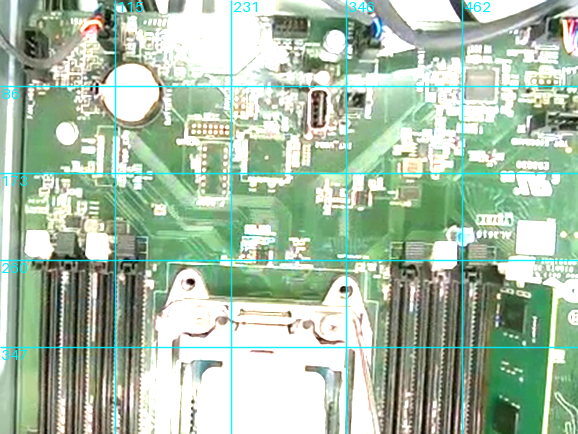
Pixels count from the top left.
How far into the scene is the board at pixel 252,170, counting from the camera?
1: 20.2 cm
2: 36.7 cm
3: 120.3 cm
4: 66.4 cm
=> 1
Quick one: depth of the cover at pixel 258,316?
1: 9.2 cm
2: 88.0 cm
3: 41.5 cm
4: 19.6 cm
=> 4
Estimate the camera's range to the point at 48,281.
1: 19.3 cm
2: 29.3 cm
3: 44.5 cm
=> 1
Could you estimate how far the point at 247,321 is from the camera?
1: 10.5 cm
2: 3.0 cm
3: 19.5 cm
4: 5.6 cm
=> 3
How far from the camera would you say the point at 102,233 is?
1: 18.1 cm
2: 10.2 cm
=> 1
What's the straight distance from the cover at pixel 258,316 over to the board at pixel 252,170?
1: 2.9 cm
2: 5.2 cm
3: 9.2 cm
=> 2
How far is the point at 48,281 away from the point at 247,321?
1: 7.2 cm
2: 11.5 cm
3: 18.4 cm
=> 1
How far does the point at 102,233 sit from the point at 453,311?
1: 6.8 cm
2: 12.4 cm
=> 2
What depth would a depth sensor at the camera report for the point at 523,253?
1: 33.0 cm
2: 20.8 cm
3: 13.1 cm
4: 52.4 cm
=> 2
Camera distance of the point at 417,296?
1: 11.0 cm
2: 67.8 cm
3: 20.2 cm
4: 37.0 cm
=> 3
